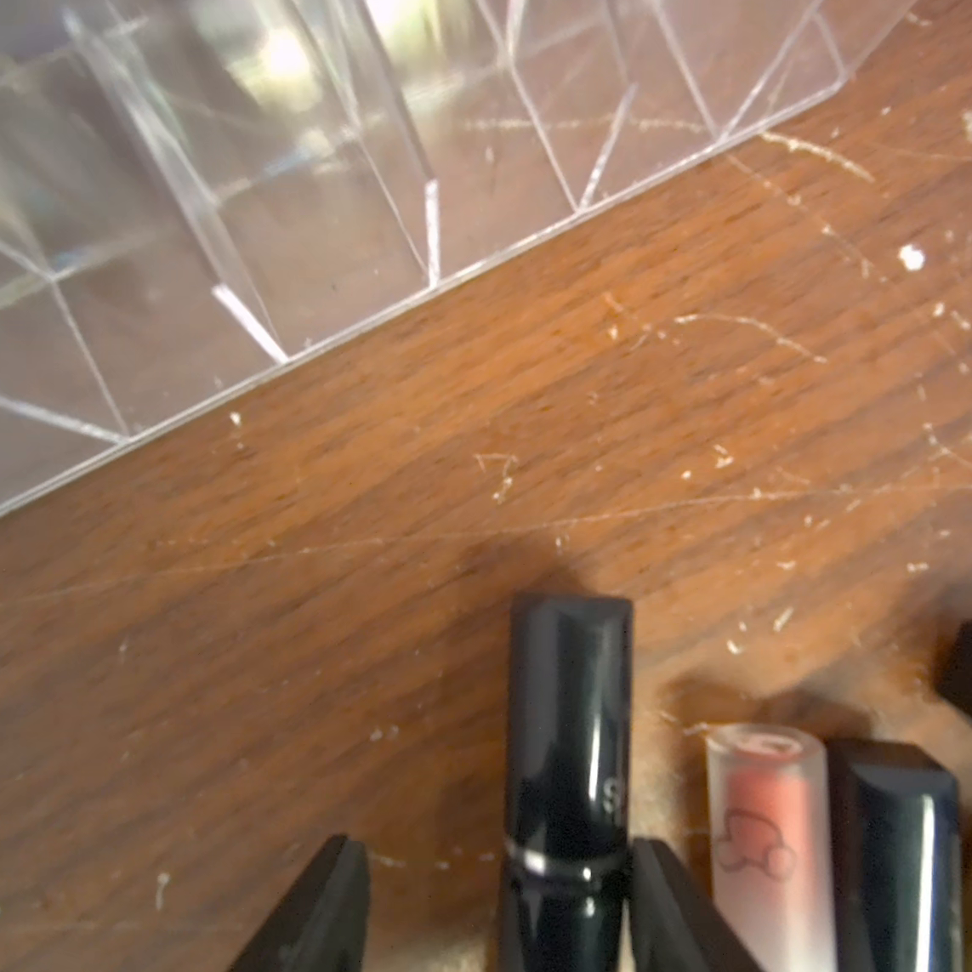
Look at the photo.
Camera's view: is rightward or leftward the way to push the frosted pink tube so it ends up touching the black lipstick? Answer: leftward
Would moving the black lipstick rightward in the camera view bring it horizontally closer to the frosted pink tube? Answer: yes
